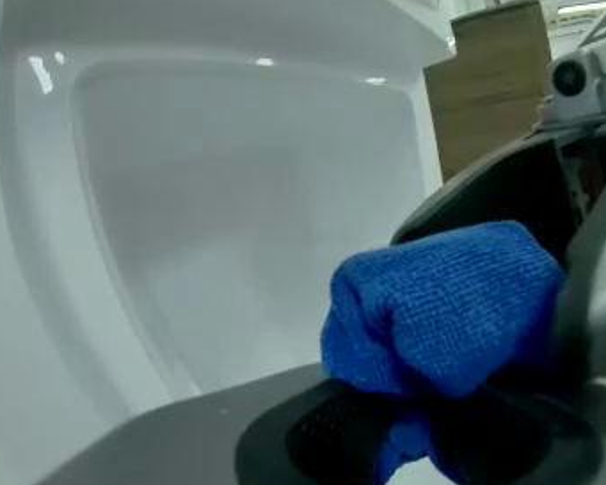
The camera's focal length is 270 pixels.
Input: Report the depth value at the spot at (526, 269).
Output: about 1.8 in
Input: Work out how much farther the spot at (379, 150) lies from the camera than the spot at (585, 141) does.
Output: about 7.1 in
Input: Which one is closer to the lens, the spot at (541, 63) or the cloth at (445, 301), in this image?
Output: the cloth at (445, 301)
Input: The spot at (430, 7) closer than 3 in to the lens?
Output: no
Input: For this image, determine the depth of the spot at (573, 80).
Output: about 2.6 in
